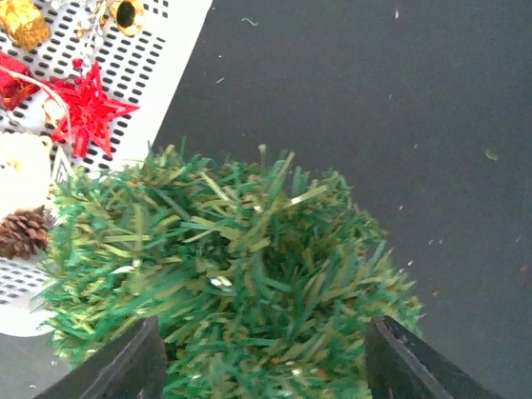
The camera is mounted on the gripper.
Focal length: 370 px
If objects in the photo were listed from top to bottom, which of the red foil gift at (5, 89) or the gold gift at (22, 19) would come earlier?
Answer: The gold gift.
If the red foil ornament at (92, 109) were knocked directly away from the red foil gift at (5, 89), would it slide toward the left or right edge of the picture?
Answer: Right.
On a mirror-reversed display of this view, which side of the red foil gift at (5, 89) would the red foil ornament show up on, right or left?
Answer: Left.
